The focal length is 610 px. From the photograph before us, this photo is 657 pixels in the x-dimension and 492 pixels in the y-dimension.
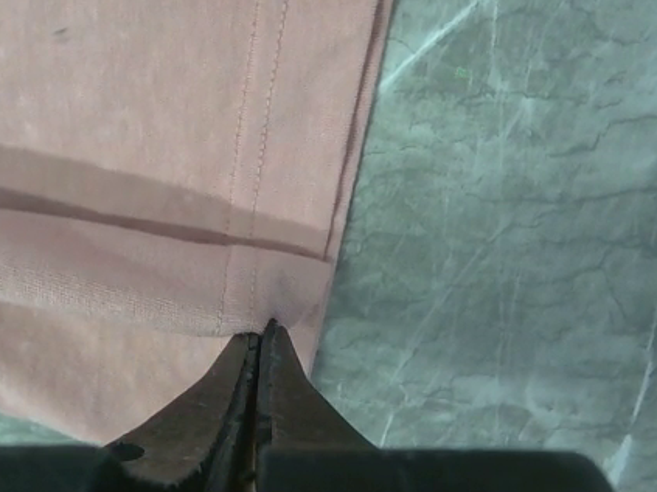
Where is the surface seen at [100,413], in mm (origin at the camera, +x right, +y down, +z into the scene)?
(-70, 51, 181)

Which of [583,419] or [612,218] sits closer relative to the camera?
[612,218]

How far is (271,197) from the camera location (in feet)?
0.505

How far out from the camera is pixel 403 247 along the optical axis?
159mm

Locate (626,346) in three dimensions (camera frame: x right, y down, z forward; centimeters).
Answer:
(7.8, 2.7, 16.6)

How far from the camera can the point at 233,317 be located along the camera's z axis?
0.152 metres

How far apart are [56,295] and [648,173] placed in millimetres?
145

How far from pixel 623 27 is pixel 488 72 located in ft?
0.094

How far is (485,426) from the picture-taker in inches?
7.04

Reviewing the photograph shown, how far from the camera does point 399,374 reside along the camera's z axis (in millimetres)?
174

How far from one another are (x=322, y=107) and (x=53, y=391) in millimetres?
118

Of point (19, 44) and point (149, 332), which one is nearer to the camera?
point (19, 44)

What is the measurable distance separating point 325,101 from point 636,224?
81 mm

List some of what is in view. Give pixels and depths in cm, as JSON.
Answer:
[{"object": "layered hem", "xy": [55, 81], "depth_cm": 14.7}]

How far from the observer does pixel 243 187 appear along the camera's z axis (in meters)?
0.154

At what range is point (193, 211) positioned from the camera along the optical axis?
0.158 metres

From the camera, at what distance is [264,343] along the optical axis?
0.126m
